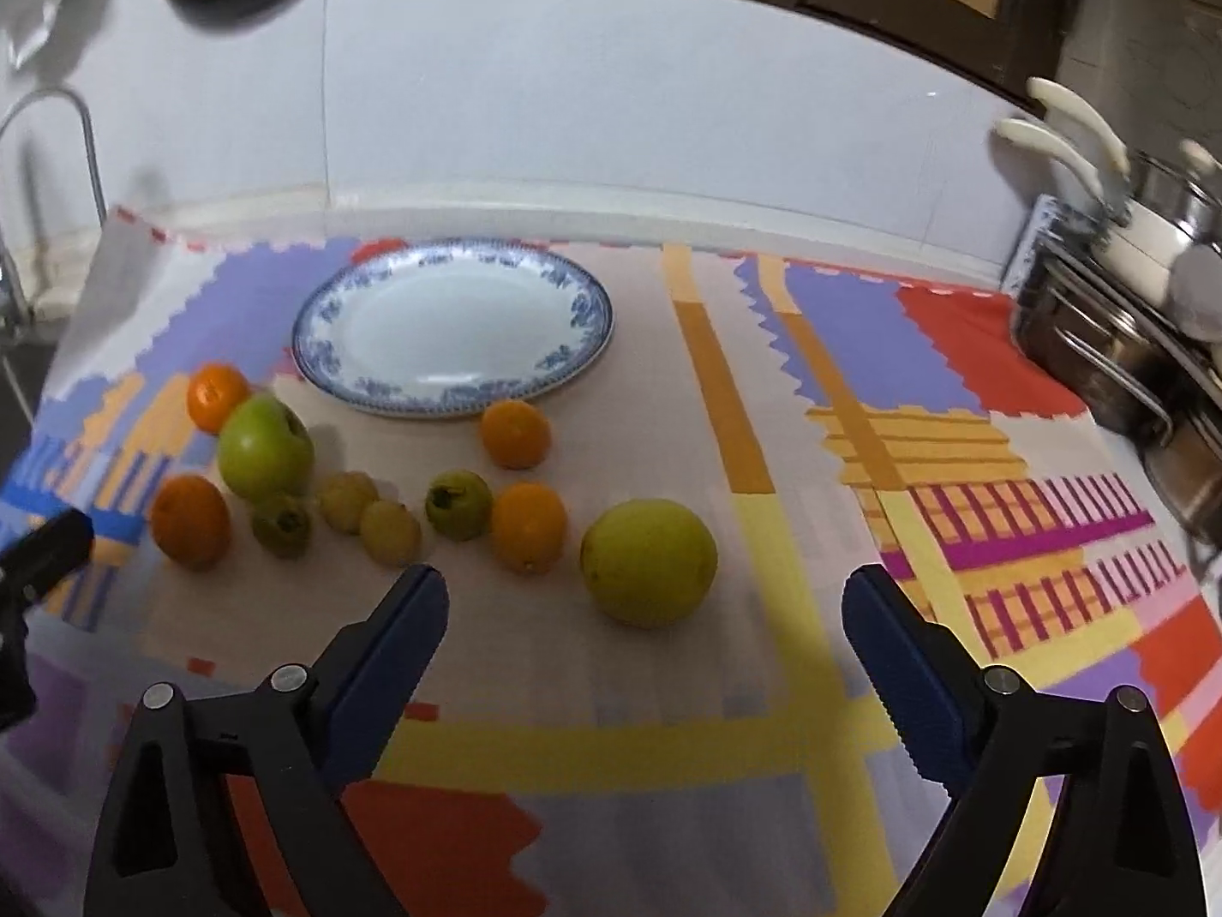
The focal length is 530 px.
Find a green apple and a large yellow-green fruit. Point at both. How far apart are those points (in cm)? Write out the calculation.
Green apple: pixel (264, 446), depth ≈ 17.9 cm
Large yellow-green fruit: pixel (649, 574), depth ≈ 17.2 cm
Difference across the image ≈ 16.6 cm
Depth difference = 17.9 − 17.2 = 0.7 cm
Total distance = √(difference across the image² + depth difference²) = √(16.6² + 0.7²) = 16.6 cm
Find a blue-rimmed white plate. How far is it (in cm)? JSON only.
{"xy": [454, 332], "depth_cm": 32.1}
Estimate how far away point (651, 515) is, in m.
0.184
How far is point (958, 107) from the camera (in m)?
0.372
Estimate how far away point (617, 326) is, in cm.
35.5
